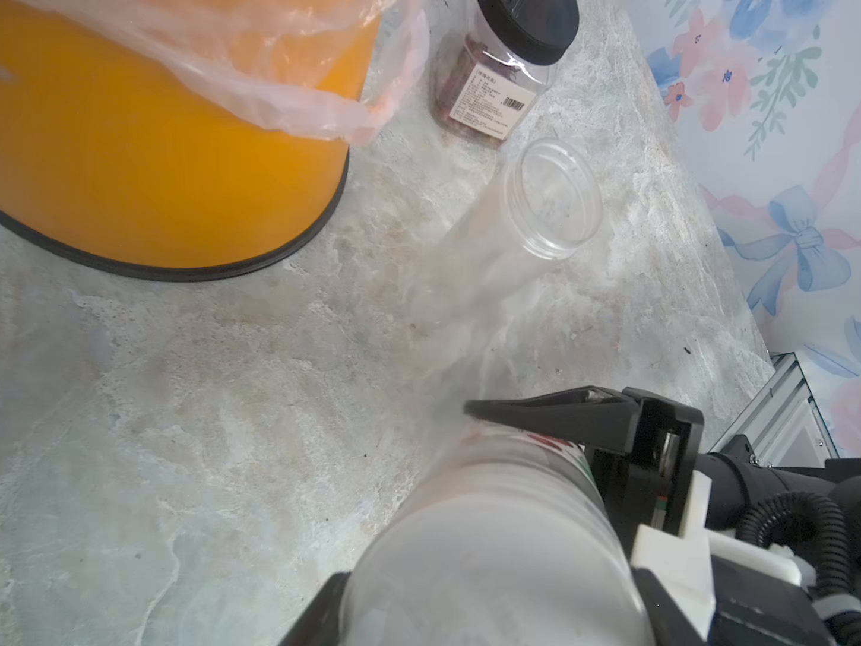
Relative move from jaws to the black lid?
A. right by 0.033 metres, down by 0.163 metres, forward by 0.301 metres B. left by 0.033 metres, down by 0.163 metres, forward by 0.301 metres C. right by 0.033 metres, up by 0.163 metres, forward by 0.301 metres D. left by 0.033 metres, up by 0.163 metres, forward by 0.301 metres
C
